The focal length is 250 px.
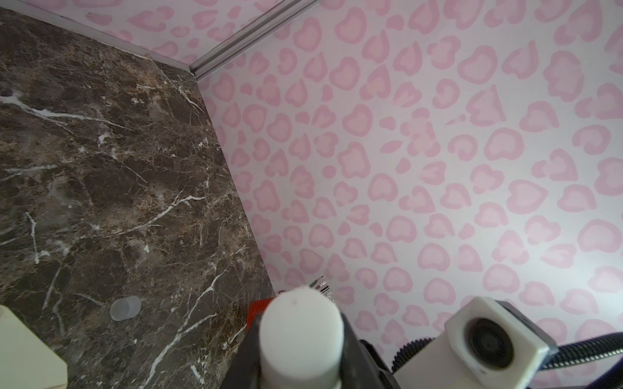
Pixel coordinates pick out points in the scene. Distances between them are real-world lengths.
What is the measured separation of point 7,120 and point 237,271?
42.9cm

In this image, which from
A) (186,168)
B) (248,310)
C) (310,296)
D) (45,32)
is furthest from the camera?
(248,310)

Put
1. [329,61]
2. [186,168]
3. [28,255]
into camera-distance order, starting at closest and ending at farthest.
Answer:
[28,255] → [186,168] → [329,61]

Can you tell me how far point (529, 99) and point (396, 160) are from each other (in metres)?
0.28

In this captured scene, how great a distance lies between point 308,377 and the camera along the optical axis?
6.6cm

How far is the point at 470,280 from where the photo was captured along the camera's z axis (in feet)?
2.07

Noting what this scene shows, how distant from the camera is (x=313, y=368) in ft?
0.22

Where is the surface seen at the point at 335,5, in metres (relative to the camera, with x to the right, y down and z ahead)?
(0.054, -0.415, 0.571)

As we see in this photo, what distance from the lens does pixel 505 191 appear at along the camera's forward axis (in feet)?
1.89

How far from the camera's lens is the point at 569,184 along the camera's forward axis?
0.55 meters

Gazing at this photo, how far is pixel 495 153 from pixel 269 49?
1.903 feet

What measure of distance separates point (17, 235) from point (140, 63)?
0.36 metres

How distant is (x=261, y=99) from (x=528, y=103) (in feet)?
1.98

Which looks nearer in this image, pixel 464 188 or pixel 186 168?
pixel 186 168

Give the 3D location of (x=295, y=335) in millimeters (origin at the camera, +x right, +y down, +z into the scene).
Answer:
(-5, 36, 70)

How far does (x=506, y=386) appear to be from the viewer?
128 mm

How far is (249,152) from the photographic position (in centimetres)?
69.7

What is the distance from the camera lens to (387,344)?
70.9 centimetres

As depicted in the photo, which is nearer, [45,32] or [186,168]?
[45,32]

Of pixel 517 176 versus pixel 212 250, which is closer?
pixel 212 250

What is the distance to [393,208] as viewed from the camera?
25.13 inches

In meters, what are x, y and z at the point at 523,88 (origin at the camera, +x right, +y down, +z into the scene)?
(0.435, -0.205, 0.530)

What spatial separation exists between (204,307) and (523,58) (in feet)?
2.55
